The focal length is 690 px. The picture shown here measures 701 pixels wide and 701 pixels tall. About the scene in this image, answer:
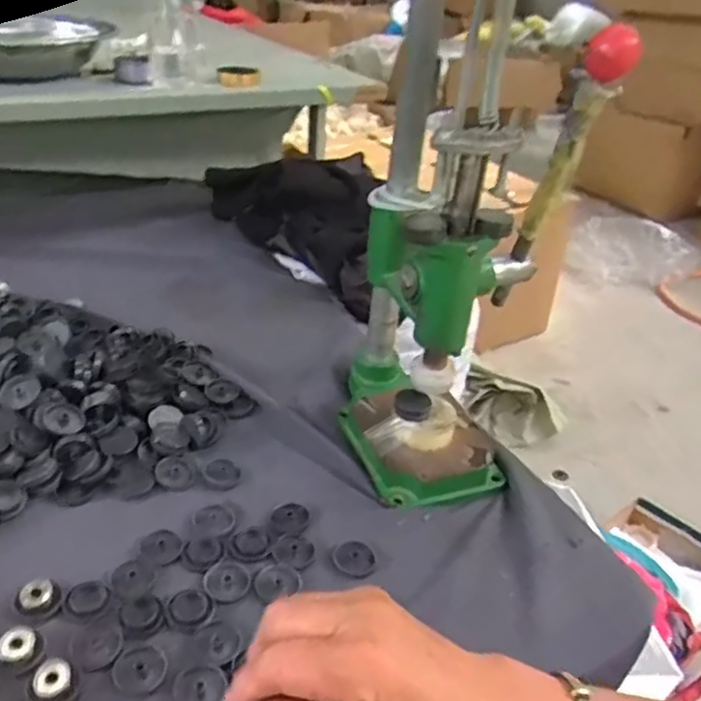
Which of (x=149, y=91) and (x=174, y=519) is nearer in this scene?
(x=174, y=519)

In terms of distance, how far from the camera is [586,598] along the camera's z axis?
21.72 inches

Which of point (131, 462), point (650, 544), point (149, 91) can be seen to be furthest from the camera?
point (650, 544)

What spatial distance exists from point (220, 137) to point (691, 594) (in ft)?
3.520

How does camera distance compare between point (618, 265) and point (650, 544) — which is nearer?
point (650, 544)

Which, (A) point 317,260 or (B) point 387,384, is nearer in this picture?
(B) point 387,384

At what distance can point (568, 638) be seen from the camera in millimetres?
533

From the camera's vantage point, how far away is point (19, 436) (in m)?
0.572

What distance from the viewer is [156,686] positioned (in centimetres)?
43.5

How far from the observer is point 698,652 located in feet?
3.151

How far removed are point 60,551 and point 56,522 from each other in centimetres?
3.0

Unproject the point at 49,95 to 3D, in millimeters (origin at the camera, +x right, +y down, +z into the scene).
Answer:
(-444, -376, 1002)

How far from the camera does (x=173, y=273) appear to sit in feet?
3.162

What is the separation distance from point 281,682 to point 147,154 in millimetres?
981

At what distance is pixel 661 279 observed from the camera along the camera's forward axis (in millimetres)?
2298

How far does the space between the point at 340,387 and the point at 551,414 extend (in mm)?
855

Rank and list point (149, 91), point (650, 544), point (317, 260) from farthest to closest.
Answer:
point (650, 544) → point (149, 91) → point (317, 260)

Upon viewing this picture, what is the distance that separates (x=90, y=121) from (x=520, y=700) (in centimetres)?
100.9

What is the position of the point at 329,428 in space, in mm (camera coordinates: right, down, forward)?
(-21, 76, 670)

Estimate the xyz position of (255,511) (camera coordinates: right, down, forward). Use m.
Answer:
(-0.079, 0.134, 0.568)

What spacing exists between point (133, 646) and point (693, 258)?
2.353m

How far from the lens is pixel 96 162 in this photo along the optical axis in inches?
42.44

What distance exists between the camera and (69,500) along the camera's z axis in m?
0.565
